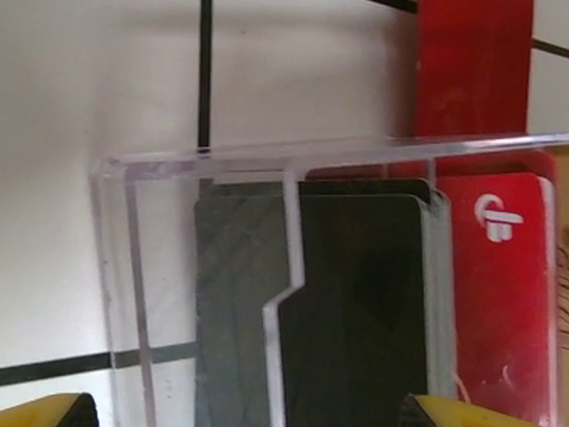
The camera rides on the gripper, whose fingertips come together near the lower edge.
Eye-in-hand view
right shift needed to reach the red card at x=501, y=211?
yes
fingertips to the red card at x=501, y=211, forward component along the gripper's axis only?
Around 0.050 m to go.
